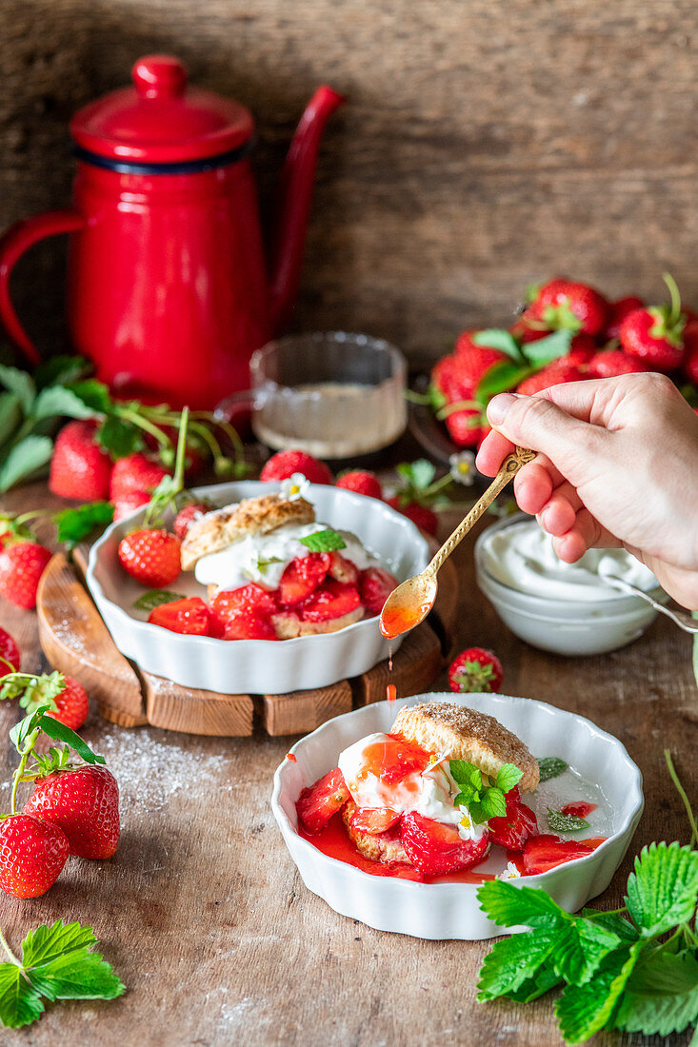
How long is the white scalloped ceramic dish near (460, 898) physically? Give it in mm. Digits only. 124
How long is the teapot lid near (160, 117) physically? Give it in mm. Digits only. 88
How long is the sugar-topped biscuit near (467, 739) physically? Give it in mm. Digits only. 53
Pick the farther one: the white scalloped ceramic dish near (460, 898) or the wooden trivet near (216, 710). wooden trivet
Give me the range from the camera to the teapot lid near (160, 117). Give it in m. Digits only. 0.798
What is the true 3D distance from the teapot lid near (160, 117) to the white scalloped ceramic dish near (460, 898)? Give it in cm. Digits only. 43.1
